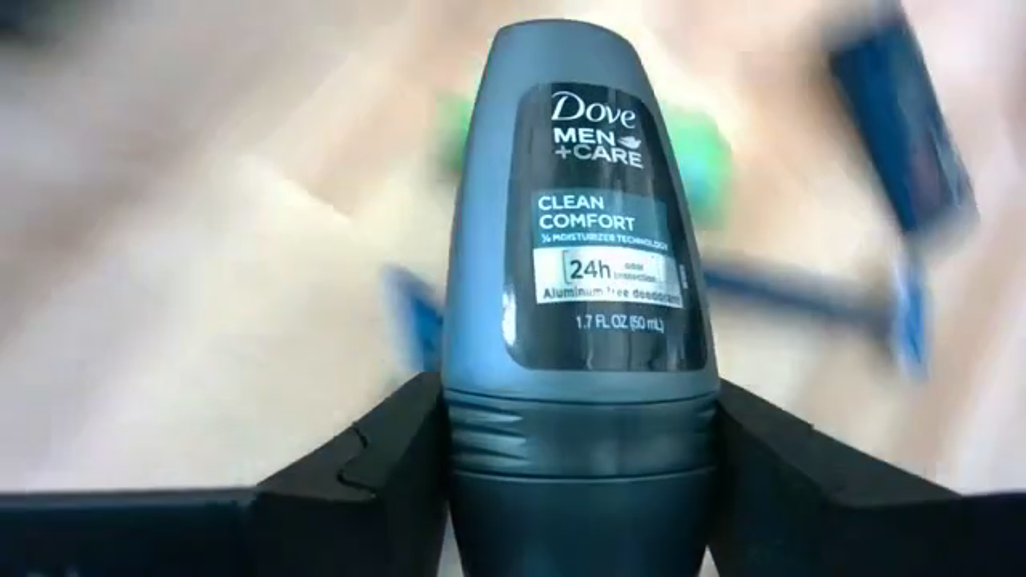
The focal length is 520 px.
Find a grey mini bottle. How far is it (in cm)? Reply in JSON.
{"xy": [582, 382], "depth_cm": 7.6}
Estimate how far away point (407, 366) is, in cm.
19.1
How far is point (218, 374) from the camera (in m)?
0.174
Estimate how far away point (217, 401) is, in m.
0.173
